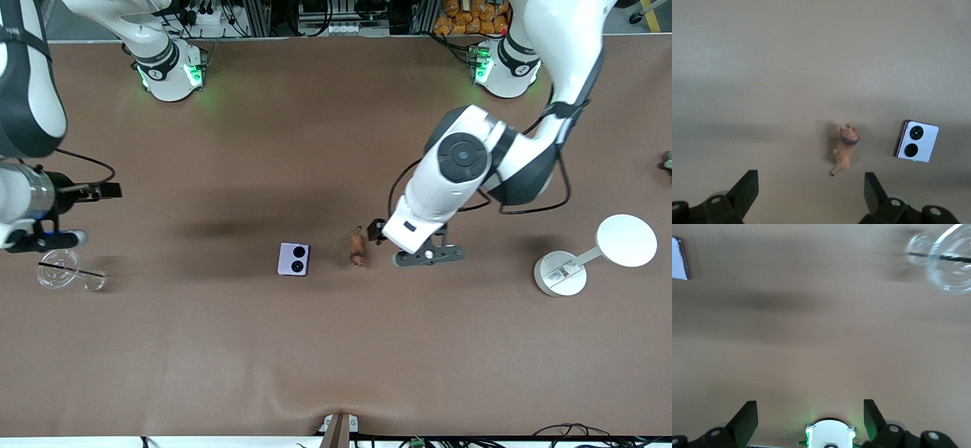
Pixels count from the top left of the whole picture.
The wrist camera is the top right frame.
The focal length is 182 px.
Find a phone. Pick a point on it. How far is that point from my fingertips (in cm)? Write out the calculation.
Where the fingertips would meet: at (811, 182), depth ≈ 16.4 cm
Phone: at (917, 141), depth ≈ 38.6 cm
Ahead = object depth − fingertip depth = 38.6 − 16.4 = 22.2 cm
Right of the fingertips ≈ 21.2 cm
Down from the fingertips ≈ -0.3 cm
Distance = √(ahead² + right² + down²) = √(22.2² + 21.2² + (-0.3)²) = 30.7 cm
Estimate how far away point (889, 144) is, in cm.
39.4
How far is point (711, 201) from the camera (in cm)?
10.2
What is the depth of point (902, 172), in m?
0.41
